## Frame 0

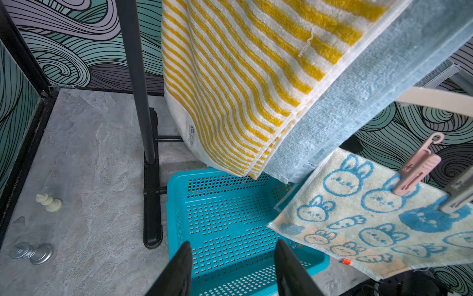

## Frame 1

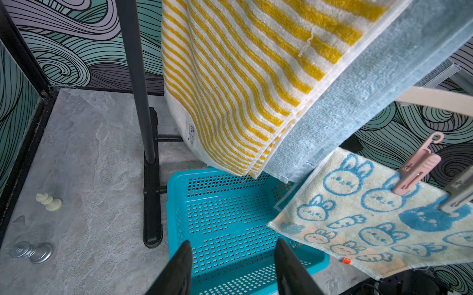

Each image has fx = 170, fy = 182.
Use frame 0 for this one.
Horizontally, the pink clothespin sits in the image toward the right.
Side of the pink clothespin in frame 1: right.
